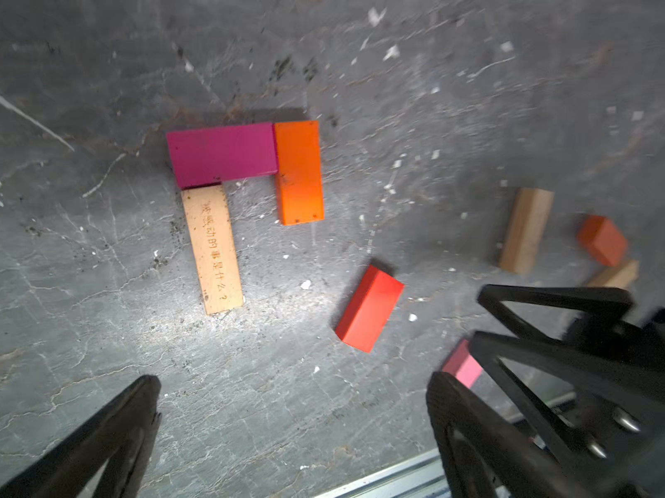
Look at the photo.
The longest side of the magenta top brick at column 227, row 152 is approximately 2.3 inches.
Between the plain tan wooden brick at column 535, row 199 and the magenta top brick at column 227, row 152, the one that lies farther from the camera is the plain tan wooden brick.
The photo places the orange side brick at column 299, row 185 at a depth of 7.1 inches.
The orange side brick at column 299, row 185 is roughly 1.2 inches across.
